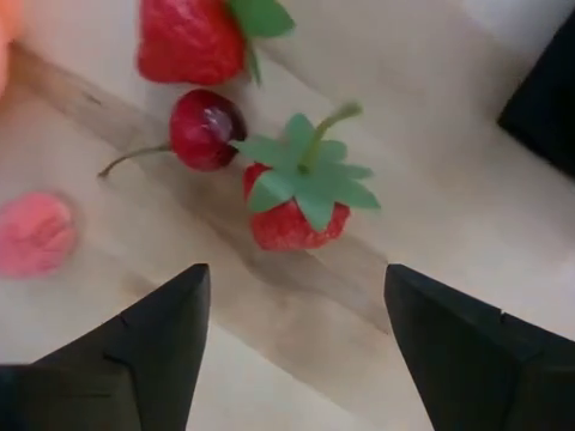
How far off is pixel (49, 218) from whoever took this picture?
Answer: About 13.0 cm.
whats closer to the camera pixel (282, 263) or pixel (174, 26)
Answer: It's pixel (174, 26).
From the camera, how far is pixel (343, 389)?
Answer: Close to 15.6 cm.
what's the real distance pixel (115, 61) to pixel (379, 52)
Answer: Just about 8.7 cm.
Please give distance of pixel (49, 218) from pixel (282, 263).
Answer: approx 8.3 cm
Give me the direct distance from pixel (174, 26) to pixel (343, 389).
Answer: Best guess: 14.3 cm.
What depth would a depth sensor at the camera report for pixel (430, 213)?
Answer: Close to 13.8 cm.
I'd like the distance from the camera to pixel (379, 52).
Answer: Close to 12.5 cm.
